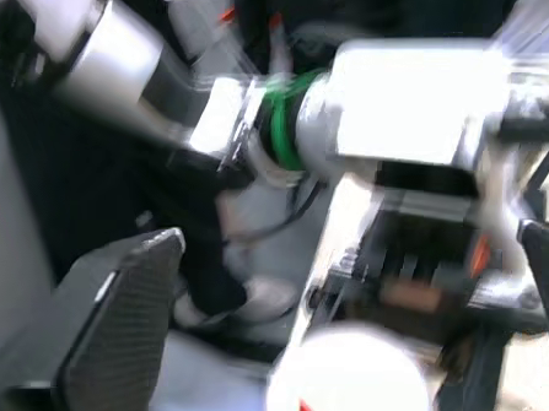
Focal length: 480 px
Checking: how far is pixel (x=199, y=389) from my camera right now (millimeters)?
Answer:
511 millimeters
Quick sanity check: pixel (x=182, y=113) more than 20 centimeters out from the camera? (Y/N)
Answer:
Y
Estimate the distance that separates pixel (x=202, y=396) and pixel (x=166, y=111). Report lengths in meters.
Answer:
0.32 meters
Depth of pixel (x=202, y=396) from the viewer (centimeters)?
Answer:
51 centimeters
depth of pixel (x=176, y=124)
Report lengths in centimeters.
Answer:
32 centimeters
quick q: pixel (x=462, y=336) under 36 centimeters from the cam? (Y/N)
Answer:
Y
